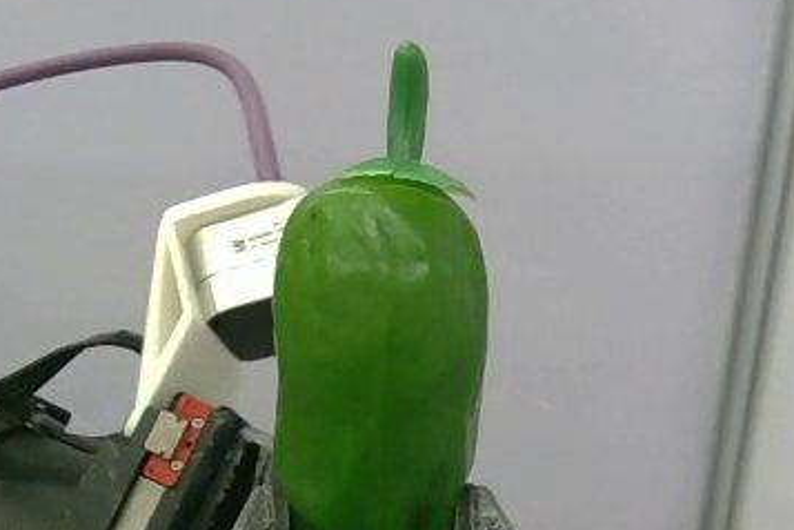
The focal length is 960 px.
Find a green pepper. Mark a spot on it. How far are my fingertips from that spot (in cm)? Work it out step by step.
Where the fingertips would meet: at (380, 506), depth ≈ 15.0 cm
Green pepper: at (379, 299), depth ≈ 12.1 cm
Ahead = object depth − fingertip depth = 12.1 − 15.0 = -2.9 cm
Right of the fingertips ≈ 0.0 cm
Down from the fingertips ≈ -2.9 cm
Distance = √(ahead² + right² + down²) = √((-2.9)² + 0.0² + (-2.9)²) = 4.1 cm
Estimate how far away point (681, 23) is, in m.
0.739
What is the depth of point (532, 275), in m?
0.779
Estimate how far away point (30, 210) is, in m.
0.637
